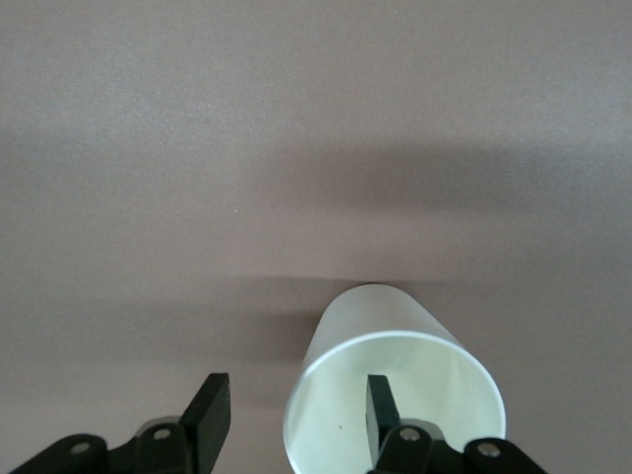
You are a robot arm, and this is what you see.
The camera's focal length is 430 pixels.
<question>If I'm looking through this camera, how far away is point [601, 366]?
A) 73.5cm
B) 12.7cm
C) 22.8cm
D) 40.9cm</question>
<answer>C)</answer>
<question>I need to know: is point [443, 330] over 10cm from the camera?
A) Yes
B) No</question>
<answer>A)</answer>
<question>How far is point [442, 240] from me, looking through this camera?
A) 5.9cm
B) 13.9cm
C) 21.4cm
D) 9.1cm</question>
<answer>C)</answer>
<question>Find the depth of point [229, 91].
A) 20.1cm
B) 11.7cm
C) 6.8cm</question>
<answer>A)</answer>
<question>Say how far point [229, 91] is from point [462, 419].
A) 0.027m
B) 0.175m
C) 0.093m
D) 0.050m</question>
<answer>B)</answer>
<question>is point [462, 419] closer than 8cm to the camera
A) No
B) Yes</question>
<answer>A)</answer>
